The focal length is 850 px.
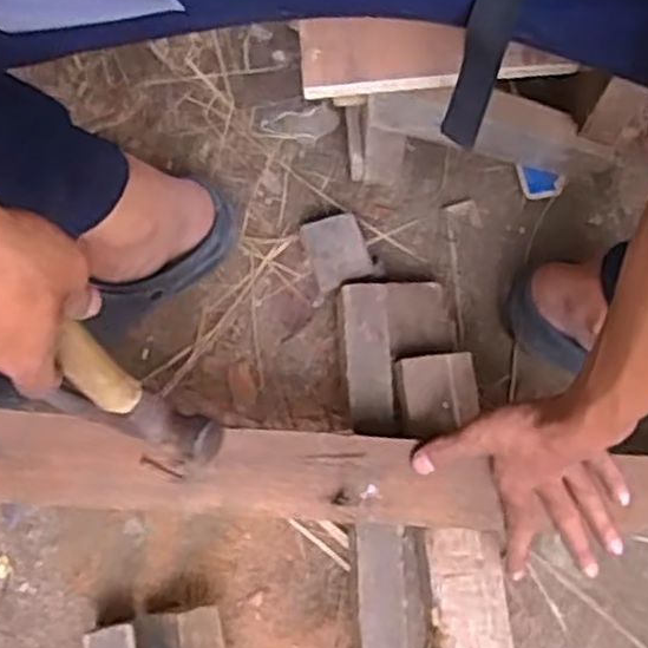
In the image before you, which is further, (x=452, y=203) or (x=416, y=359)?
(x=452, y=203)

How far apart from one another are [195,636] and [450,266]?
1.271ft

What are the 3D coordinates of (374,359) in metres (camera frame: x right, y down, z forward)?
(0.043, 0.029, 0.721)

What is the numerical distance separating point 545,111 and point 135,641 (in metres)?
0.563

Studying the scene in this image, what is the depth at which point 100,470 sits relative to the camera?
2.019ft

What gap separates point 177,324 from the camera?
0.787 meters

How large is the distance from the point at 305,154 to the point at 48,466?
38.3 centimetres

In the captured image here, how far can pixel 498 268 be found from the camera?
31.53 inches

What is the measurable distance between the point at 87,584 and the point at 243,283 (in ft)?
0.952

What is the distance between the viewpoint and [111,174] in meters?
0.621

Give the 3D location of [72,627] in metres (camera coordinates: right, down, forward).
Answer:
(-0.211, 0.253, 0.741)

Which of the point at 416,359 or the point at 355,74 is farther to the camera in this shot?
the point at 416,359

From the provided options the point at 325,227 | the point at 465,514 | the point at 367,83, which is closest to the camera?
the point at 367,83

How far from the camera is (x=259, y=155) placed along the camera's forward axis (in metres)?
0.825

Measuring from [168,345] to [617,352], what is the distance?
437 mm

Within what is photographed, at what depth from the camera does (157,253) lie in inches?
28.02

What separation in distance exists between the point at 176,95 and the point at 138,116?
0.142 feet

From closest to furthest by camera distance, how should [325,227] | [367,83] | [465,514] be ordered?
[367,83], [465,514], [325,227]

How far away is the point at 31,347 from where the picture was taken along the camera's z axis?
0.390 meters

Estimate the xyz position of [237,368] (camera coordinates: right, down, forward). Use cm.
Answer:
(-7.9, 4.0, 78.5)

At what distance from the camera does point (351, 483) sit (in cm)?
63.9

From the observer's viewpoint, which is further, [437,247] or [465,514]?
[437,247]

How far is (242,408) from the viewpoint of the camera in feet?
2.554
